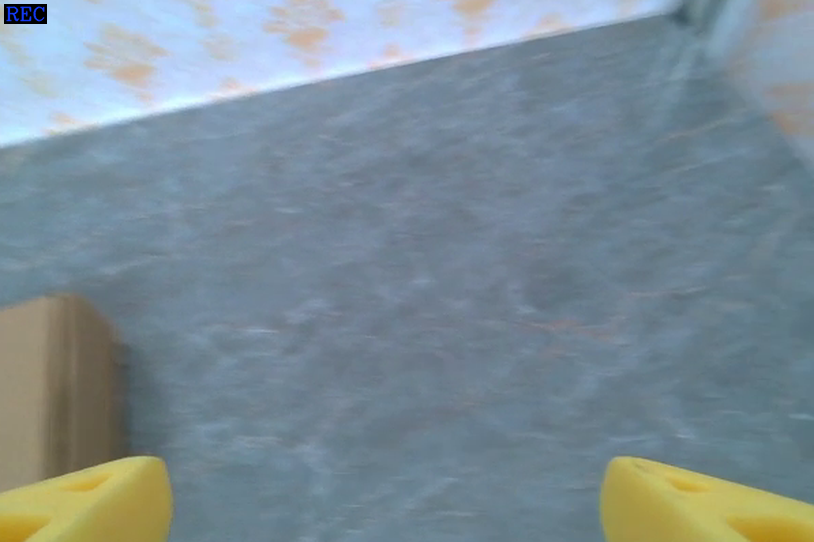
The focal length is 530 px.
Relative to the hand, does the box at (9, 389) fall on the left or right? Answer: Left, that's it.
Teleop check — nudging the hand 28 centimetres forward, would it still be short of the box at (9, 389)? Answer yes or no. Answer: no
